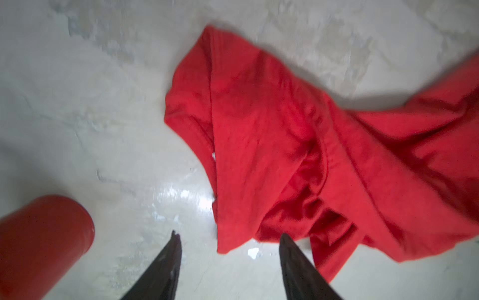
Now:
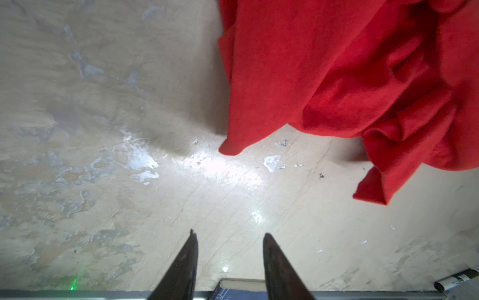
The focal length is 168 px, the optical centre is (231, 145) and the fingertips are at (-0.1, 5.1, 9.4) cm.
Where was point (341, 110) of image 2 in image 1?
[285, 228]
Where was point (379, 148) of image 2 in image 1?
[318, 248]
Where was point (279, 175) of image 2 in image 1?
[260, 260]
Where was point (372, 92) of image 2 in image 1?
[297, 222]
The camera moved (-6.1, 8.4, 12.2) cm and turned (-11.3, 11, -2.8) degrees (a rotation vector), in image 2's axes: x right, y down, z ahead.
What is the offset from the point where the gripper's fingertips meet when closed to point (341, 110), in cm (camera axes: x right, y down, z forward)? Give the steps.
Match in image 1: (285, 228)
Lens distortion: small
Corrected for the turn = (285, 228) rotated by (11.3, -11, 2.8) degrees = (246, 189)
Parallax in x = 246 - 341 = -95 px
Pixels from centre = 246 - 231 = 15 px
Depth = (focal length * move right - pixels from centre * move ahead) / parallax = (168 * (-6.1) - 15 * 12.2) / (-95) = (-1024.8 - 183) / (-95) = -1207.8 / (-95) = 12.7 cm
Right of the camera = (x - centre x) * depth / focal length = (341 - 231) * 12.7 / 168 = 8.3 cm
Down from the camera = (y - centre y) * depth / focal length = (110 - 145) * 12.7 / 168 = -2.6 cm
Offset = (right, down, depth) - fingertips = (8.3, -2.6, 12.7) - (-0.1, 5.1, 9.4) = (8.4, -7.7, 3.3) cm
Between the fingers? no
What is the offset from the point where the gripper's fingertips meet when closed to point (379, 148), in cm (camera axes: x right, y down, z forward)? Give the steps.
Match in image 1: (318, 248)
Lens distortion: small
Corrected for the turn = (318, 248) rotated by (11.3, -11, 2.8) degrees = (271, 204)
Parallax in x = 271 - 379 = -108 px
Pixels from centre = 271 - 231 = 40 px
Depth = (focal length * move right - pixels from centre * move ahead) / parallax = (168 * (-6.1) - 40 * 12.2) / (-108) = (-1024.8 - 488) / (-108) = -1512.8 / (-108) = 14.0 cm
Right of the camera = (x - centre x) * depth / focal length = (379 - 231) * 14.0 / 168 = 12.3 cm
Down from the camera = (y - centre y) * depth / focal length = (148 - 145) * 14.0 / 168 = 0.2 cm
Offset = (right, down, depth) - fingertips = (12.3, 0.2, 14.0) - (-0.1, 5.1, 9.4) = (12.4, -4.9, 4.6) cm
Between the fingers? no
